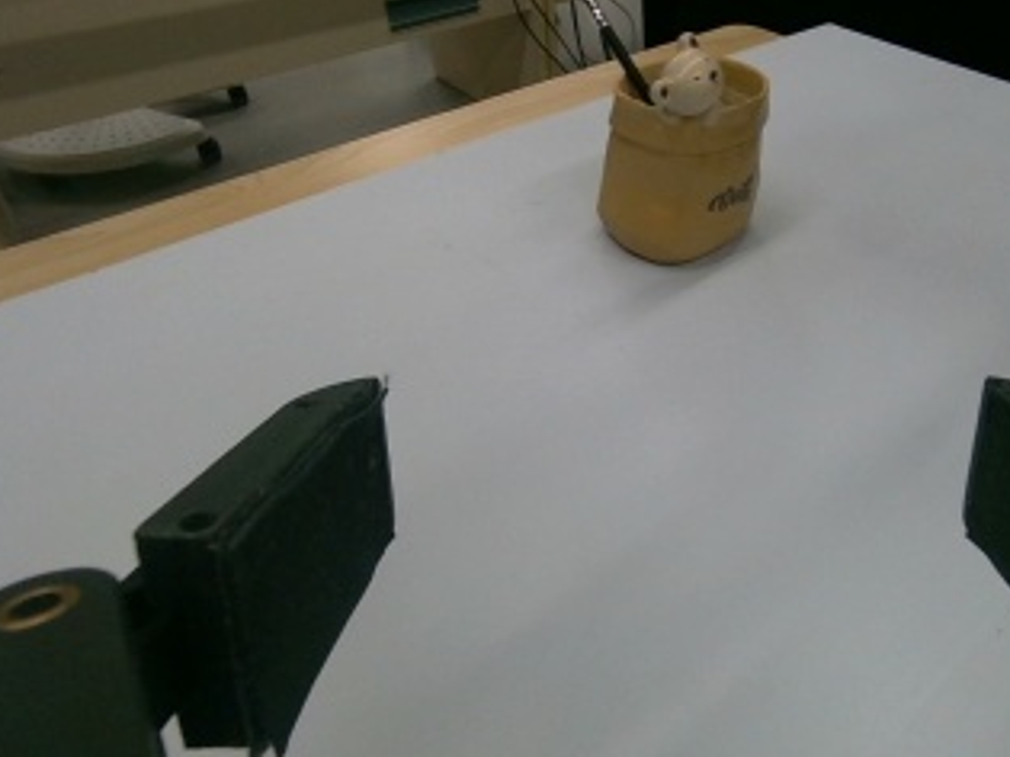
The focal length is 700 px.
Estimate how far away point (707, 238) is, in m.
0.343
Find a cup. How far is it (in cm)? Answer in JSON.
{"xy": [678, 171], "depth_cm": 31.9}
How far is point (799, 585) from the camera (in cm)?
22.4
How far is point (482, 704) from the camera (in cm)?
19.7
